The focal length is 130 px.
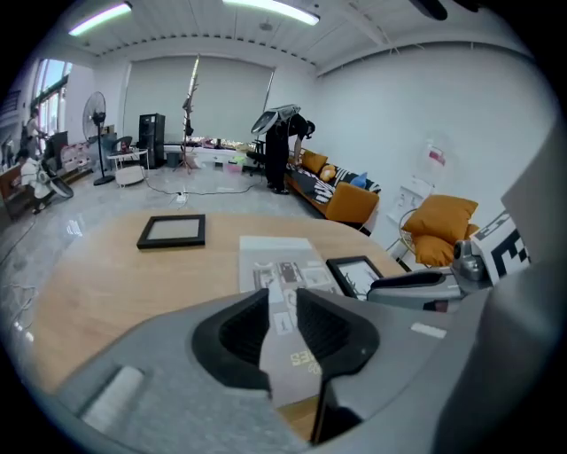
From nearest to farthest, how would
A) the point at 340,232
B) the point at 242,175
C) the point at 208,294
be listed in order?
the point at 208,294
the point at 340,232
the point at 242,175

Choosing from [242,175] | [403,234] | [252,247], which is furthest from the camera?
[242,175]

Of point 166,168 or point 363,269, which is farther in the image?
point 166,168

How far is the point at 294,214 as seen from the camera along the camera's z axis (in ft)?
5.63

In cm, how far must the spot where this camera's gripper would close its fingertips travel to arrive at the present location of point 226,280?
17.0

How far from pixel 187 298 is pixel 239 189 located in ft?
6.47

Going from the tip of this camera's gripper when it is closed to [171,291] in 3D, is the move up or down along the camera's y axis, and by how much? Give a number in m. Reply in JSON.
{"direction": "down", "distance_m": 0.056}

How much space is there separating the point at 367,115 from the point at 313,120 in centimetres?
157.7

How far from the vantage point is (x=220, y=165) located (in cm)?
287.7

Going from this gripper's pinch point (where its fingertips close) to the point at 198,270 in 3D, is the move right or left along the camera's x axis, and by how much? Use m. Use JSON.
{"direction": "left", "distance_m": 0.169}

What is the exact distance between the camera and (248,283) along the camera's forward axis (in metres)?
0.20

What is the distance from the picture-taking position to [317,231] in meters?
0.44

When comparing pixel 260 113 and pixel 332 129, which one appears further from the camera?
pixel 260 113

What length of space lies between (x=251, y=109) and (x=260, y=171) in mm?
1563

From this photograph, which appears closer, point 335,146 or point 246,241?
point 246,241

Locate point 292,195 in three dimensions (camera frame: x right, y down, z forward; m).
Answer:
(0.161, -0.540, 2.268)

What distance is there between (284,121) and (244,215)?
1.88 m

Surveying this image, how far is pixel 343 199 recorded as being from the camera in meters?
1.27

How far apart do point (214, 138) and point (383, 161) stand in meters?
3.46

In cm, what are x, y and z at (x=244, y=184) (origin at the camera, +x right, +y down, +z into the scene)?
(-66.7, -71.2, 216.9)

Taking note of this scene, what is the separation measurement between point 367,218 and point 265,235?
166.7cm

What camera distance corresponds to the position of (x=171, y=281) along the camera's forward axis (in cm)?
18.8

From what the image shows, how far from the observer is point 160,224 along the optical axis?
27.4cm

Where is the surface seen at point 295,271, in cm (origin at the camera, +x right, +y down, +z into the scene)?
(2.2, 8.4, 24.2)

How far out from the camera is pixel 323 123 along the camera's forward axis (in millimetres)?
2325

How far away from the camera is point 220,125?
2.55 meters

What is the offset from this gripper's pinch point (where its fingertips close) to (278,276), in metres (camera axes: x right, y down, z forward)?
(-0.016, 0.033, 0.116)
